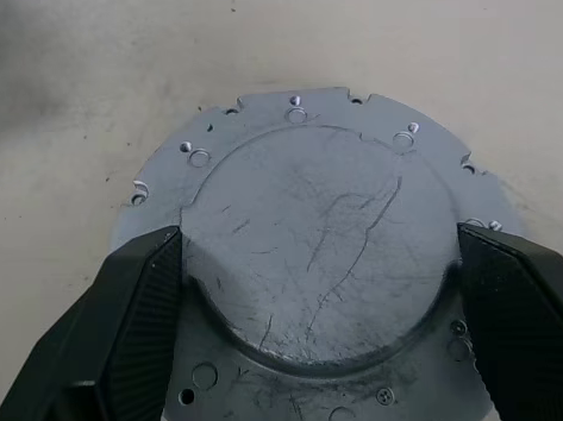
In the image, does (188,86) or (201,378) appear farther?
(188,86)

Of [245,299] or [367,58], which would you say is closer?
[245,299]

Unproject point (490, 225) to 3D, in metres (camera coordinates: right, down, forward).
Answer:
(0.045, 0.003, 0.102)

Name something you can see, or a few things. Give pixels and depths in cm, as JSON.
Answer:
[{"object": "lid", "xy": [316, 249], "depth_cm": 9.6}]

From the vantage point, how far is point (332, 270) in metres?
0.09

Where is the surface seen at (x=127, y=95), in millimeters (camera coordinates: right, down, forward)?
(-56, -42, 167)

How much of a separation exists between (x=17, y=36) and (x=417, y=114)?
162 millimetres

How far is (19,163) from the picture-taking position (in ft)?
0.50

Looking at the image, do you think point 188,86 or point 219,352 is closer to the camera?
point 219,352

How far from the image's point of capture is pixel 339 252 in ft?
0.31

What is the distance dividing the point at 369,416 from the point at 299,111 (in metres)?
0.07

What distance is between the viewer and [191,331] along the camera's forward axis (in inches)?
3.65

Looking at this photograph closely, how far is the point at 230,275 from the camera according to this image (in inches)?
3.68

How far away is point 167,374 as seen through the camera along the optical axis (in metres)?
0.09

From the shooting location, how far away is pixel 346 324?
89 mm

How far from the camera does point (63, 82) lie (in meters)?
0.17

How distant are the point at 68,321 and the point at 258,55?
0.14m
